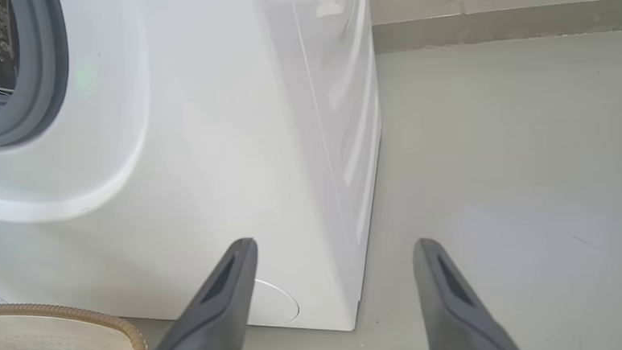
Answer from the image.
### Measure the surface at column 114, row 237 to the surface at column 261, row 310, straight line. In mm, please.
170 mm

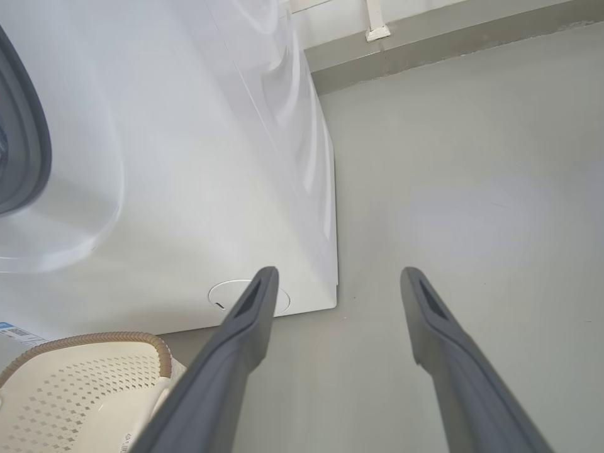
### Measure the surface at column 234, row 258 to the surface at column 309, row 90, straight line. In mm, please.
319 mm

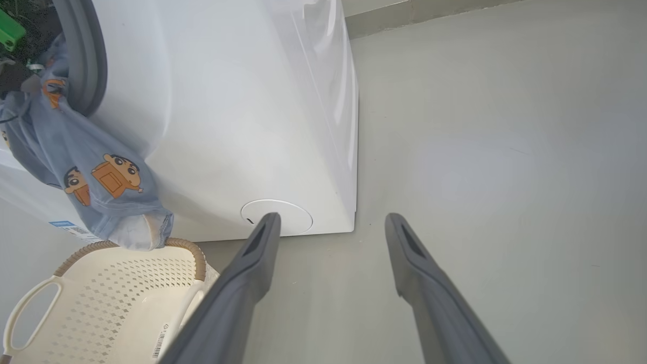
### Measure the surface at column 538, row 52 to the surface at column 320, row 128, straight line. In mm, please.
599 mm

